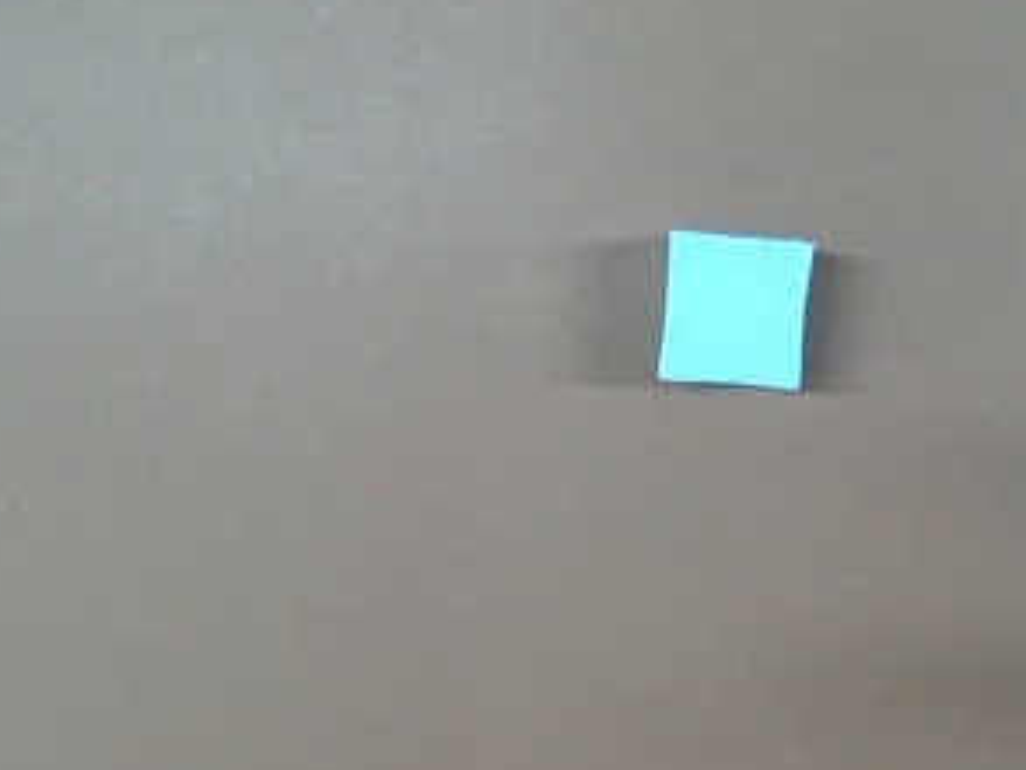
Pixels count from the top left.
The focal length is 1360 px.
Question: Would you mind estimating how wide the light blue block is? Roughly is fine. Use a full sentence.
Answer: A gripper closing on the light blue block needs an opening of about 6 centimeters.

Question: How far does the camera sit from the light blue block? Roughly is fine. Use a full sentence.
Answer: The distance between the lens and the light blue block is 55 centimeters.

